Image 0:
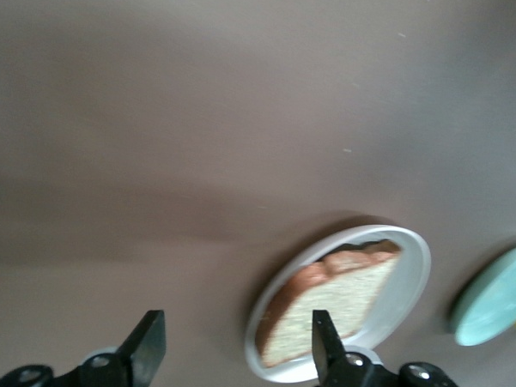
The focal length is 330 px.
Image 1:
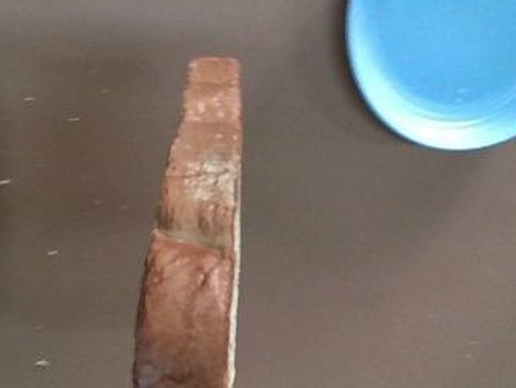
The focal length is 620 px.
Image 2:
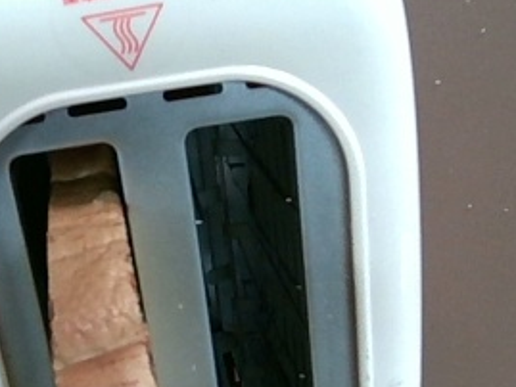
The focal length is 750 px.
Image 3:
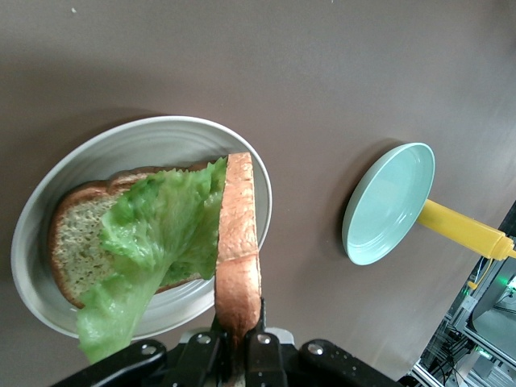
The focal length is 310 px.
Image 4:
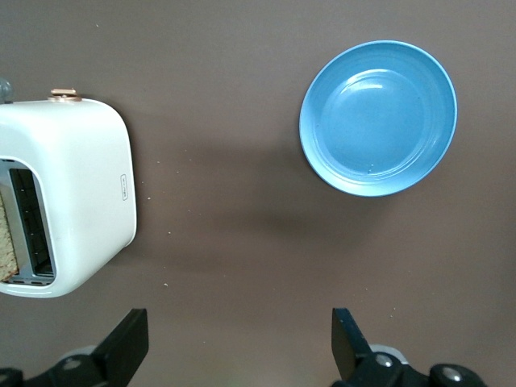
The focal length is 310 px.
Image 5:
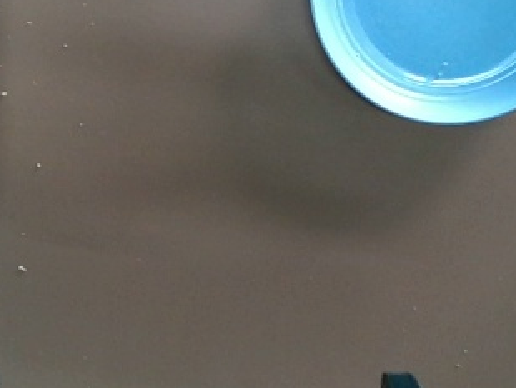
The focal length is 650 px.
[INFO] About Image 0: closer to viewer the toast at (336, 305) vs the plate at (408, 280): The toast.
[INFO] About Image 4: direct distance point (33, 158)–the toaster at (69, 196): 50 mm.
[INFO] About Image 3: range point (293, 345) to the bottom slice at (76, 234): 161 mm.
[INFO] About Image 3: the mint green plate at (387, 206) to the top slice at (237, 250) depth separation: 355 mm.
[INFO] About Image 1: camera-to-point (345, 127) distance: 464 mm.
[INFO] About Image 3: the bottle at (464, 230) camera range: 512 mm.
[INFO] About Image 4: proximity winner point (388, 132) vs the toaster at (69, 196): The toaster at (69, 196).
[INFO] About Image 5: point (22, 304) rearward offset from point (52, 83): 84 mm.
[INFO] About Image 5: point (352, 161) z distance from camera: 508 mm.
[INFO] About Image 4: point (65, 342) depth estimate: 609 mm.
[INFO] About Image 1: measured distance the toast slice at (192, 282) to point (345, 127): 367 mm.
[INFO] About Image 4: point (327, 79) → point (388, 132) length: 113 mm.
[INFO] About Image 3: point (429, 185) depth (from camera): 494 mm.
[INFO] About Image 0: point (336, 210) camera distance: 281 mm.
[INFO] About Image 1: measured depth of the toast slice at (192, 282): 111 mm.
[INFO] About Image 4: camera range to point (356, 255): 495 mm.
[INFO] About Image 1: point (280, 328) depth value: 527 mm.
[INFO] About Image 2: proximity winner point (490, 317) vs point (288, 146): Point (288, 146).
